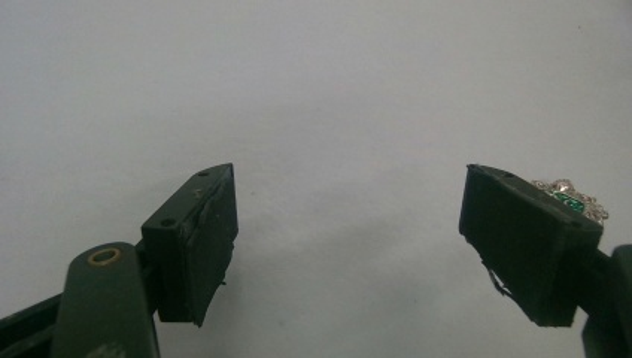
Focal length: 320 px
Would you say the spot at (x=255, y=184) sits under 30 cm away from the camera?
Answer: Yes.
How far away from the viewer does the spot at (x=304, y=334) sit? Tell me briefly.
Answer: Along the camera's viewing axis, the spot at (x=304, y=334) is 10.2 cm out.
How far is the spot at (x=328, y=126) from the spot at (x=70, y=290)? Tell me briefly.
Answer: The estimated distance from the spot at (x=70, y=290) to the spot at (x=328, y=126) is 11.4 cm.
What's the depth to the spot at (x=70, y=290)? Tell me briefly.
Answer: The z-distance from the camera to the spot at (x=70, y=290) is 5.3 cm.
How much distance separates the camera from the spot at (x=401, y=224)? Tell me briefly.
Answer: The estimated depth of the spot at (x=401, y=224) from the camera is 12.8 cm.
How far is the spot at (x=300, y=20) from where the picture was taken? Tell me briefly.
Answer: The estimated depth of the spot at (x=300, y=20) from the camera is 18.7 cm.
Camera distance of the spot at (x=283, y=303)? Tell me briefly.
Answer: Seen from the camera, the spot at (x=283, y=303) lies at a depth of 10.6 cm.
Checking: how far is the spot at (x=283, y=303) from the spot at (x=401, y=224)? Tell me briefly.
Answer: As the crow flies, the spot at (x=283, y=303) to the spot at (x=401, y=224) is 5.5 cm.
